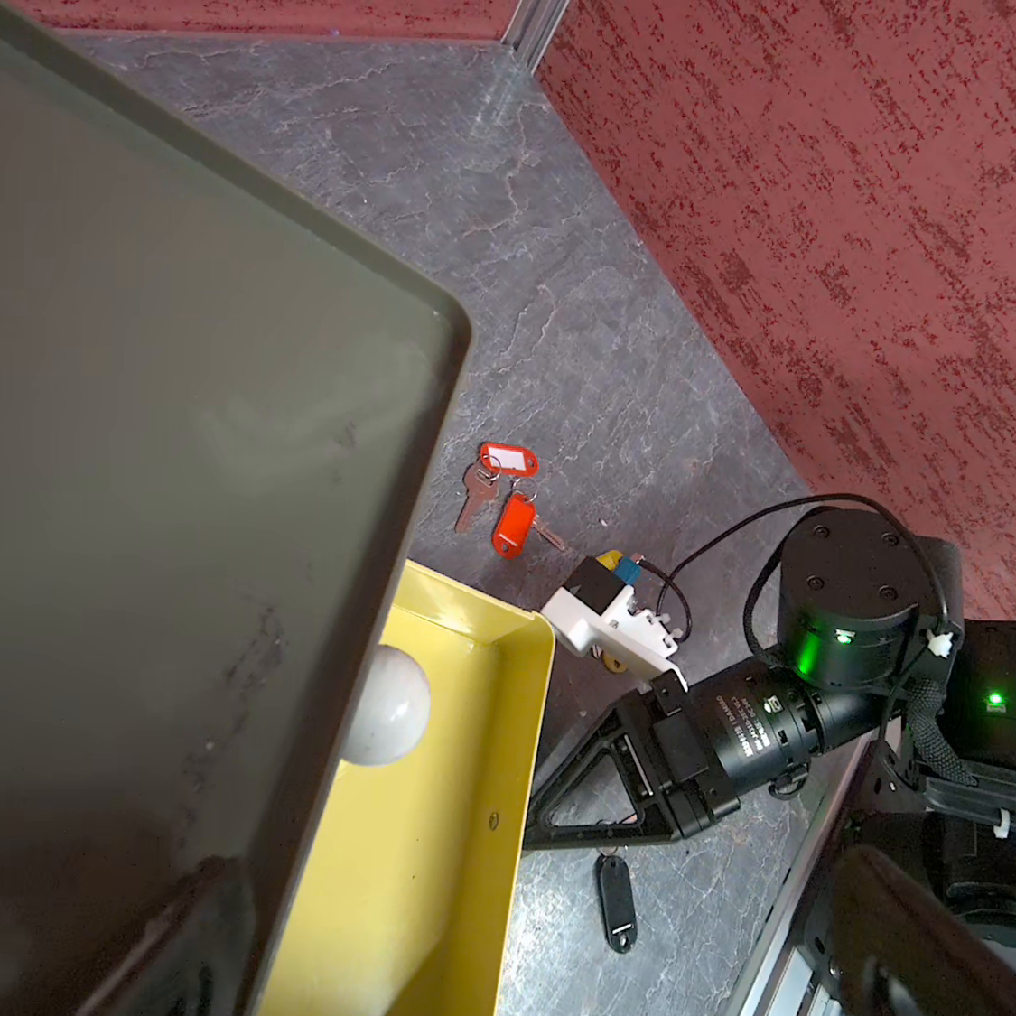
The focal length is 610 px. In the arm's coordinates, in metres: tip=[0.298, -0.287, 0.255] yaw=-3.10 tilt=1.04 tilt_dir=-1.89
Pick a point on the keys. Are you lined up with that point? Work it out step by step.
Keys: at (508, 462)
Where the gripper would land if lowered straight down: (447, 878)
Gap right in the image: about 0.114 m
Gap up in the image: about 0.245 m
Image right, in the arm's axes = (cos(yaw), sin(yaw)) = (cos(-3.10), sin(-3.10)) = (-0.999, -0.042)
Image up, in the arm's axes = (-sin(yaw), cos(yaw)) = (0.042, -0.999)
Move = gap right * image right + gap up * image up = 0.114 * (-0.999, -0.042) + 0.245 * (0.042, -0.999) = (-0.104, -0.250) m
Target = tip + move = (0.298, -0.287) + (-0.104, -0.250) = (0.194, -0.537) m
Length of the move = sqrt((-0.104)^2 + (-0.250)^2) = 0.271 m
Lined up (within 0.02 m)? 0.271 >= 0.02, so no
